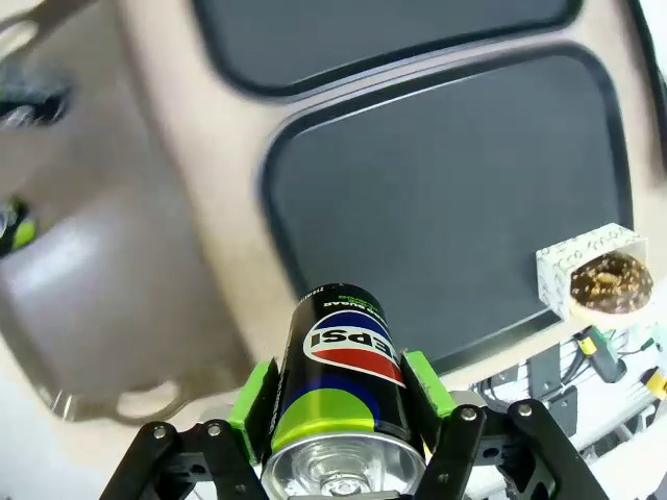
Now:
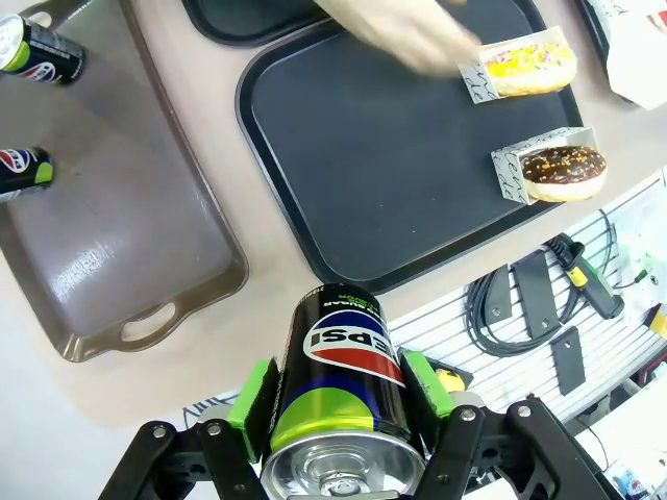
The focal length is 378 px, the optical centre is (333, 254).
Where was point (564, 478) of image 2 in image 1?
on the gripper
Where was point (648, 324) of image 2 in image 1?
[645, 381]
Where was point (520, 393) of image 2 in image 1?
hidden
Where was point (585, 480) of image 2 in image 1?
on the gripper
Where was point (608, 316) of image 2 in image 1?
[609, 380]
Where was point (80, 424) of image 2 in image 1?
[74, 464]
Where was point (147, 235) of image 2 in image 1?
[145, 315]
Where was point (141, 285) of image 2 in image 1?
[138, 361]
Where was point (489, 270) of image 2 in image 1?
[510, 366]
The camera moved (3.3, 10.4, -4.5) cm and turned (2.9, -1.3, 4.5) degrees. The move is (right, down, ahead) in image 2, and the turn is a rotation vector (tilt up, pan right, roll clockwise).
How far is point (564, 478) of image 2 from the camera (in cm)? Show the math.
In image 1: it moves with the camera, so can't triangulate
Estimated depth ≈ 6.7 cm
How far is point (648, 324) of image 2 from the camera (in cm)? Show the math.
In image 1: (645, 381)
Lens distortion: too large to triangulate
Estimated depth ≈ 62.2 cm
